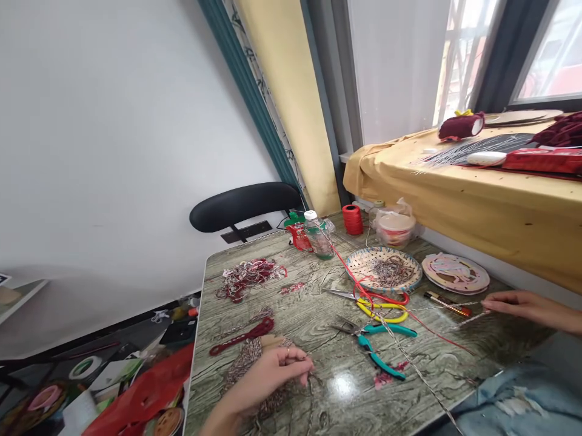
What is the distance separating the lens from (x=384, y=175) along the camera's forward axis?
46.6cm

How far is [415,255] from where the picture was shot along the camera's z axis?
493 mm

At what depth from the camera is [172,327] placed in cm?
119.6

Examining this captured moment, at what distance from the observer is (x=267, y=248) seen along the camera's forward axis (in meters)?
0.734

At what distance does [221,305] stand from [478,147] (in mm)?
848

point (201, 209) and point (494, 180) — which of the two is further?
point (201, 209)

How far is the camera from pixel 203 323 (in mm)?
523

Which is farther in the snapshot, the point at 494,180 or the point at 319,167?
the point at 319,167

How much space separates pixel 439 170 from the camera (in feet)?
1.121

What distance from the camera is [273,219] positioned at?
1.131m

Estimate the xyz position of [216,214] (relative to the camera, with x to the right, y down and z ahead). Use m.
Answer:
(-0.290, -0.020, 0.826)

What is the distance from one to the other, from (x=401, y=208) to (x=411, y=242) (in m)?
0.185

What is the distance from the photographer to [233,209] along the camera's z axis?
0.841 m

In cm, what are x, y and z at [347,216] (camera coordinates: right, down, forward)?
(18.9, -0.7, 61.2)

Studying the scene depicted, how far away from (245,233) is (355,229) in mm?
666

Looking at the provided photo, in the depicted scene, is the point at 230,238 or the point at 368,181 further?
the point at 230,238

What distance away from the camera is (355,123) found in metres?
0.529

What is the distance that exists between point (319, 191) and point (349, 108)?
0.352m

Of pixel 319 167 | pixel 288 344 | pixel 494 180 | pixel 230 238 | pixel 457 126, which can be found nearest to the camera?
pixel 494 180

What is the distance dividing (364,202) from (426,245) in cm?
35.7

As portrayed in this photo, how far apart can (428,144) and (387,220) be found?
0.347 meters

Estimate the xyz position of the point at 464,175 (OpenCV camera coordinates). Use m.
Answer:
(0.309, -0.101, 0.298)

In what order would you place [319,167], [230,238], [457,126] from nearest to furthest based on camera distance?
[457,126] → [319,167] → [230,238]
